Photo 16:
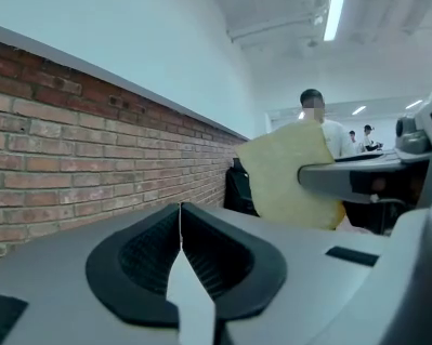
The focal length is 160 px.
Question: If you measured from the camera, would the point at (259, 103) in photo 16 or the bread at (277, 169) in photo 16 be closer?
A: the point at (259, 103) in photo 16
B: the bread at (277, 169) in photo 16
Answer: B

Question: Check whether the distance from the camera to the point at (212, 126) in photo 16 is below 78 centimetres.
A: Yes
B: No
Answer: B

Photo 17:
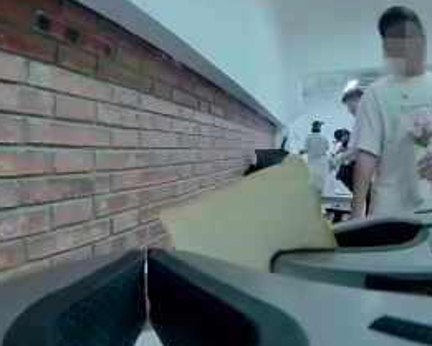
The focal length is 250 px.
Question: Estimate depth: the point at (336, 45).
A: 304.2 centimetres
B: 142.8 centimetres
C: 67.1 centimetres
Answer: A

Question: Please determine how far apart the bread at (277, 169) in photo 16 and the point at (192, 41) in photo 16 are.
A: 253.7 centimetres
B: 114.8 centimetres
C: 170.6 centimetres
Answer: B

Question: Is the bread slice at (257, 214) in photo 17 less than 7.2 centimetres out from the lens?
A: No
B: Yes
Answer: A

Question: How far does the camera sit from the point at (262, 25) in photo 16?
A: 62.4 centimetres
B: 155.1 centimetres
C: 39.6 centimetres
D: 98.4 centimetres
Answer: B

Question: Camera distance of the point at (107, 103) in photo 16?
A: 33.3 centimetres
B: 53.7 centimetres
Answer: B

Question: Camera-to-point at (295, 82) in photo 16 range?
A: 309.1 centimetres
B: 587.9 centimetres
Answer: A

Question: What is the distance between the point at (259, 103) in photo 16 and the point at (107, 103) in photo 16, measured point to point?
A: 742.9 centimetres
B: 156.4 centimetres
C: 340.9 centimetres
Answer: C

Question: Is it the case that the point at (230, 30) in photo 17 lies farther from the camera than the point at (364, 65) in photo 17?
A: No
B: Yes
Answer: A

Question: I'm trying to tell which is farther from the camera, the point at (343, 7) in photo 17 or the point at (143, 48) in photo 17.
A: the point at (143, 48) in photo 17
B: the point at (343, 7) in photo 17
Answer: B

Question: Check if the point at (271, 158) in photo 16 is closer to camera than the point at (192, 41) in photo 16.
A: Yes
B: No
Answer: A

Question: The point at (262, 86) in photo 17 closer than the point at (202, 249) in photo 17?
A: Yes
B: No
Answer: B

